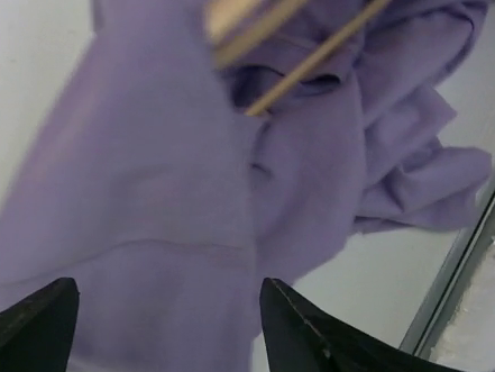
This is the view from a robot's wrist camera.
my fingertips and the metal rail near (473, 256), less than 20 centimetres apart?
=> nope
